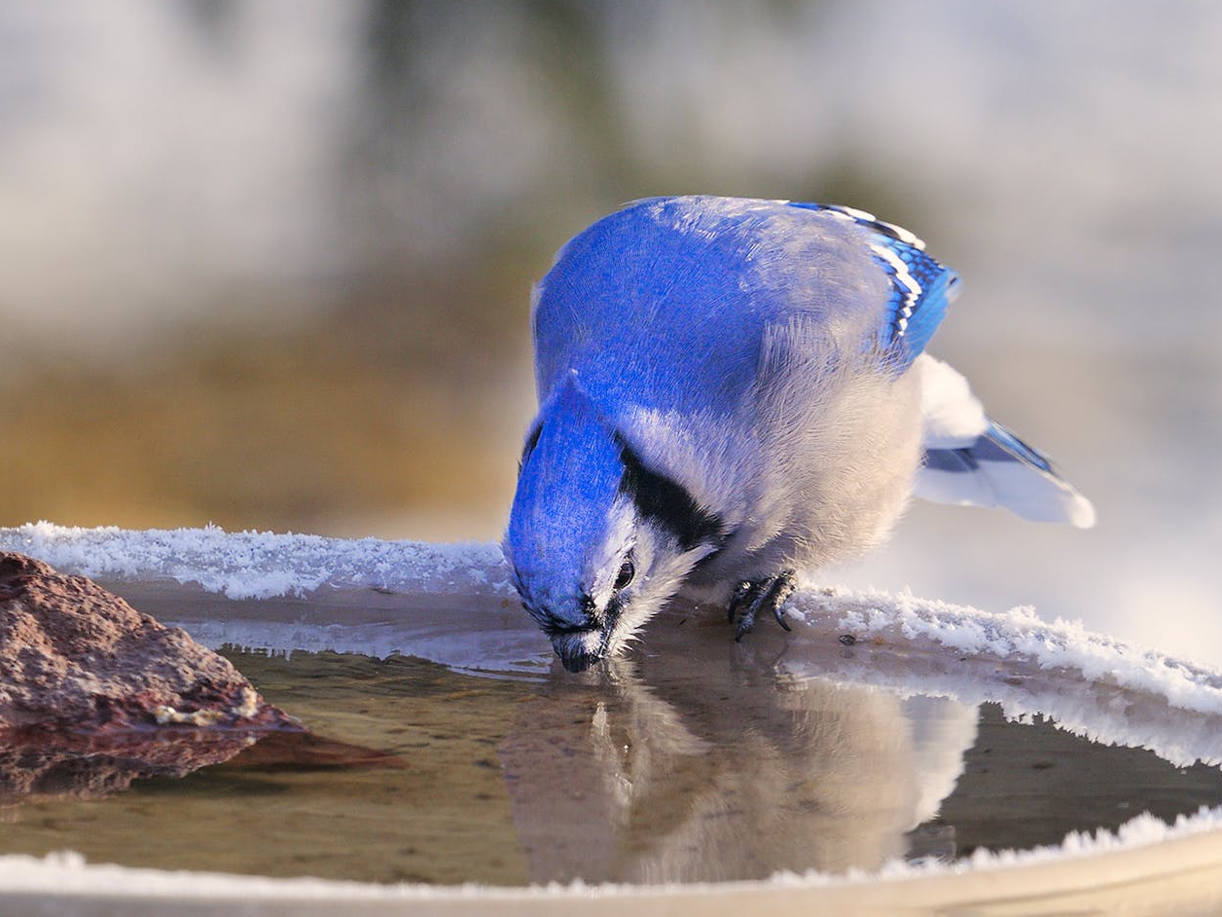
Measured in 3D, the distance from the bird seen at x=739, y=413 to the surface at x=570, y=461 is 6 cm.
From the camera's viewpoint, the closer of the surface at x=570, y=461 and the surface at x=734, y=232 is the surface at x=570, y=461.
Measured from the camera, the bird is 47 cm away.
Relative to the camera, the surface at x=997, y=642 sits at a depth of 43 cm.
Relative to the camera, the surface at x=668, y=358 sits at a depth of 46 cm.
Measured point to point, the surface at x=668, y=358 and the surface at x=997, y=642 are 9 cm apart.
